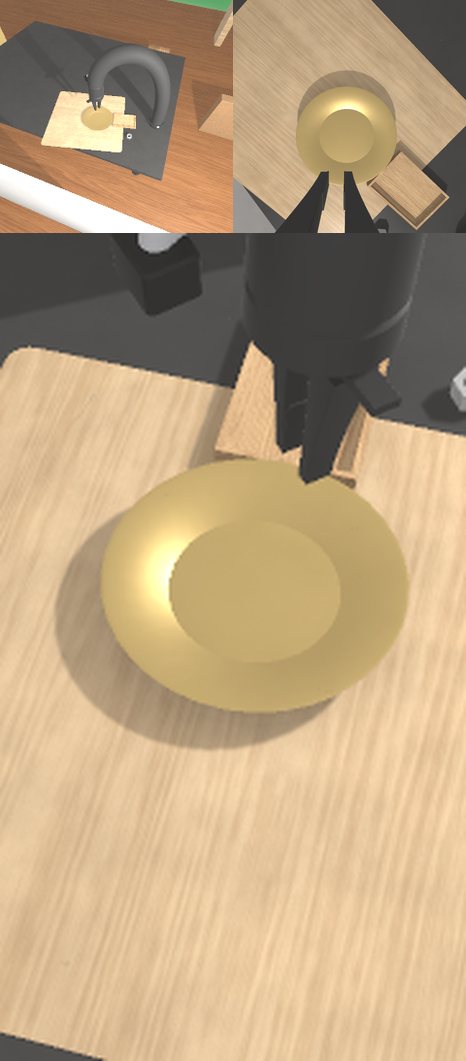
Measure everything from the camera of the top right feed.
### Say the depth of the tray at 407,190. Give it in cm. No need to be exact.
Roughly 28 cm.

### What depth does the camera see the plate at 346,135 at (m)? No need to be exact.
Roughly 0.27 m.

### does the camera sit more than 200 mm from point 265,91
Yes.

